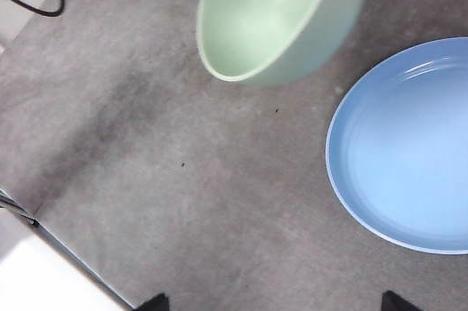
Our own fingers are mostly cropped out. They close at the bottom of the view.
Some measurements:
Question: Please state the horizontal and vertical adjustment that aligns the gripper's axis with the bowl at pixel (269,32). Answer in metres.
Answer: Left 0.006 m; up 0.090 m

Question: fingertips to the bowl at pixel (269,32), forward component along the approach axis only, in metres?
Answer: 0.298 m

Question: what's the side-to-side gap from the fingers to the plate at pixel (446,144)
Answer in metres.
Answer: Right 0.149 m

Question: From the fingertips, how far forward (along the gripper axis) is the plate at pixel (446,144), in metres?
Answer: 0.244 m

